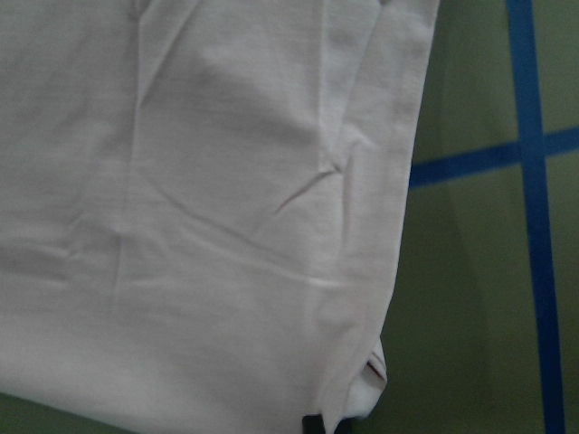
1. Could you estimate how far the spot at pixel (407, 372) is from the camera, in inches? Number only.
7.6
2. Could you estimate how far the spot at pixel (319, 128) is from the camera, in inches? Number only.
6.5
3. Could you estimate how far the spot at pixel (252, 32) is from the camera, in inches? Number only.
6.3
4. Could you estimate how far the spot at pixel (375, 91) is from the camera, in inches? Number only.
6.6
